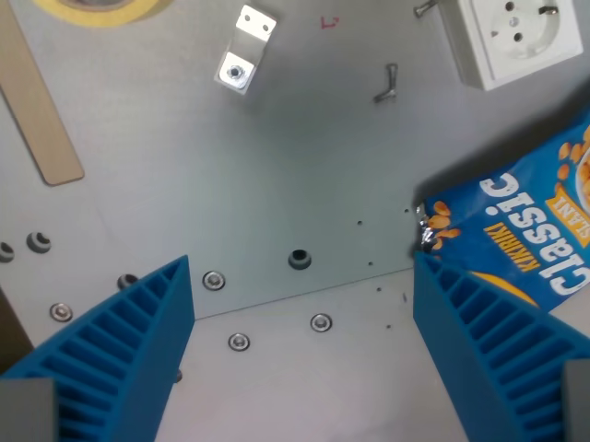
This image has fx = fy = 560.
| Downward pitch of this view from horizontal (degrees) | 67 |
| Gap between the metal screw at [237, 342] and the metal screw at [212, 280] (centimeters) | 4.3 |
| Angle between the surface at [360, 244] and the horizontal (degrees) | 0 |
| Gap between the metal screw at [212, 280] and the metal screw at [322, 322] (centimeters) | 7.7 |
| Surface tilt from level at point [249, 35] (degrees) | 18 |
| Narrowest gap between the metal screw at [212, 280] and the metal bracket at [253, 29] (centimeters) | 14.7 |
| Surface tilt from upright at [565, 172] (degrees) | 69 |
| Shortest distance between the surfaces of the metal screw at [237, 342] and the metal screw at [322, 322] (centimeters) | 5.3 |
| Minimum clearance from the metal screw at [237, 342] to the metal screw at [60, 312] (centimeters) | 12.7 |
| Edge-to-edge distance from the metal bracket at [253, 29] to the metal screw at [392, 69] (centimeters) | 8.2 |
